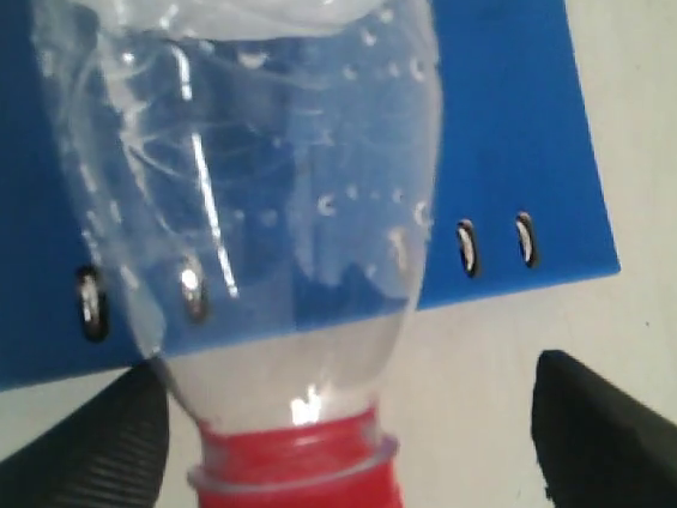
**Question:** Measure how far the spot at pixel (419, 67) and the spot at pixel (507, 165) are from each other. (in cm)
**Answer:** Approximately 3.6 centimetres.

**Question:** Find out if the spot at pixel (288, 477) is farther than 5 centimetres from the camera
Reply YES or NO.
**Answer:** YES.

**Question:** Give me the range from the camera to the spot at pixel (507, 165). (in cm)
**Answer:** 16.0 centimetres.

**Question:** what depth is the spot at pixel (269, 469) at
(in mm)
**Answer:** That's 92 millimetres.

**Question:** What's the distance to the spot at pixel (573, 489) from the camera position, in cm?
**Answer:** Around 10.2 centimetres.

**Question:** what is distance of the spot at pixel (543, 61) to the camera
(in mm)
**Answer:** 168 millimetres from the camera.

